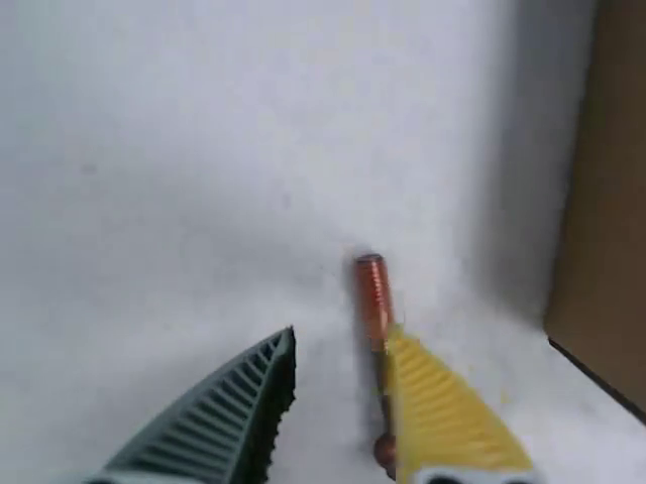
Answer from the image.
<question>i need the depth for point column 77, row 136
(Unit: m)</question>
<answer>0.12 m</answer>
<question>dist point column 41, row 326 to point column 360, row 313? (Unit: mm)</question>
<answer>95 mm</answer>
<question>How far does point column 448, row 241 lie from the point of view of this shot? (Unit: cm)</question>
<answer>13 cm</answer>
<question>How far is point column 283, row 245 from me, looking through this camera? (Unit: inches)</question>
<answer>5 in</answer>
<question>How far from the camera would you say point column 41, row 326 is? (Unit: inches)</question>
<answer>5 in</answer>
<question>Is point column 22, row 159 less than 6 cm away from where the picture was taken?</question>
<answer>no</answer>
